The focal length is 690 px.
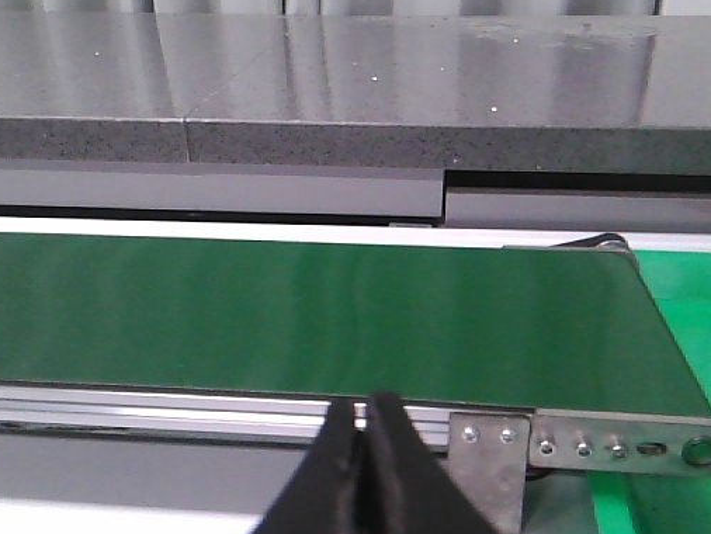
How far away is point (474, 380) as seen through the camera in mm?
304

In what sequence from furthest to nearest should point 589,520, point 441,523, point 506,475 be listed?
1. point 589,520
2. point 506,475
3. point 441,523

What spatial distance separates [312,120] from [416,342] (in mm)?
300

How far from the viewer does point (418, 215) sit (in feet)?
2.008

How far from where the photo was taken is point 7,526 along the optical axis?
1.083ft

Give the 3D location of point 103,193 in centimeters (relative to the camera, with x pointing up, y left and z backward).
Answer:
(6.7, 22.9, -63.2)

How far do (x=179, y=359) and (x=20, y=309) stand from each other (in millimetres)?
106

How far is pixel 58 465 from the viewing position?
1.196 ft

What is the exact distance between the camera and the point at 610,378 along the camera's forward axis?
0.301 m

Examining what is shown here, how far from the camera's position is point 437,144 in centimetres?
56.7

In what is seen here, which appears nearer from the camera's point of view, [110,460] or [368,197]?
[110,460]

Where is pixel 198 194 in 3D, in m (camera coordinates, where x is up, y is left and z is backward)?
(0.065, 0.141, -0.624)

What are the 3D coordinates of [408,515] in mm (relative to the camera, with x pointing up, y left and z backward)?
(-28, -6, -79)

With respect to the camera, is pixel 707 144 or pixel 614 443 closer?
pixel 614 443

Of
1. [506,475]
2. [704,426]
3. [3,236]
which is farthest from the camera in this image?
[3,236]

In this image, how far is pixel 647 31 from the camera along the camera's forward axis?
93.0 cm

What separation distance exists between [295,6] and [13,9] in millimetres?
488

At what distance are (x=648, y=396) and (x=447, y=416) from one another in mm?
85

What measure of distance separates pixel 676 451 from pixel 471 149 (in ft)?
1.104

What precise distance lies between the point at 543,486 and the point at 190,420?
0.172m

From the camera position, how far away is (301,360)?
32.2 centimetres

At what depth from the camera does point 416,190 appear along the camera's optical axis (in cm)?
60.0

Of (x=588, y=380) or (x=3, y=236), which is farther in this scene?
(x=3, y=236)
